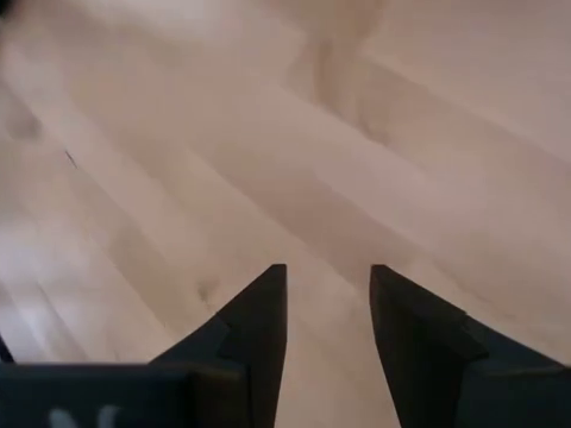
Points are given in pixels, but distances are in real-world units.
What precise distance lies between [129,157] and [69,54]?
7.71 inches

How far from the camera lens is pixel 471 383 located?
5.7 cm

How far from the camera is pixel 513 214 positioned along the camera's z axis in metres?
0.224

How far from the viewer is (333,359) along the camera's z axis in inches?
10.49

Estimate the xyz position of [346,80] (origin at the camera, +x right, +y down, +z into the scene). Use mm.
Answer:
(47, -102, 290)

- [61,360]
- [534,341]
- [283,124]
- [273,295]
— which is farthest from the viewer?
[61,360]

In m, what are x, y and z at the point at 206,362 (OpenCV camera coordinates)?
(-0.011, 0.021, 0.056)

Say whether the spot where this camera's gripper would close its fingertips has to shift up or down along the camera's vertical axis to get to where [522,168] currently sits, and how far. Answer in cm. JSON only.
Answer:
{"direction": "up", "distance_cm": 4.6}

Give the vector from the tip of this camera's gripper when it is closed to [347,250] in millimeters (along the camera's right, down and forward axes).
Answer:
(30, 7, 164)

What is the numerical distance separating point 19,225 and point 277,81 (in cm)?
39.7

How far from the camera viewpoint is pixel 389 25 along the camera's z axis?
0.279m

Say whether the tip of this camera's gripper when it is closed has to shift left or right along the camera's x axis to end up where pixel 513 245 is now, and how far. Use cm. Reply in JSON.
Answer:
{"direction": "right", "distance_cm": 12.1}

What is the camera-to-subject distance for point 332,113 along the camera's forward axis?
0.293 metres

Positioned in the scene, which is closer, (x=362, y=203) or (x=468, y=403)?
(x=468, y=403)

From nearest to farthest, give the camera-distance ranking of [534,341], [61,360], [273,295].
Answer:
[273,295]
[534,341]
[61,360]

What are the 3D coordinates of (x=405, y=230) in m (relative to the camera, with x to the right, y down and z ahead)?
(0.080, 0.011, 0.255)

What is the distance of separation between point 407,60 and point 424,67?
1.4cm

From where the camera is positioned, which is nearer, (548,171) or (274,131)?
(548,171)

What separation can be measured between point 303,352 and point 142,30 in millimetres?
374

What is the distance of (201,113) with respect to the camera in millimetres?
361

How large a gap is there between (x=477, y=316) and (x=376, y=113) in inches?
5.96

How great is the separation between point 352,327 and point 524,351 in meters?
0.211

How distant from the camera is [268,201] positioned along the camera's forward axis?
31.2cm

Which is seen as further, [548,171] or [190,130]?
[190,130]

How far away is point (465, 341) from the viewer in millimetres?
61

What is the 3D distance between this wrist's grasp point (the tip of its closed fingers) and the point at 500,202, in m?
0.169

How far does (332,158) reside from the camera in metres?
0.288
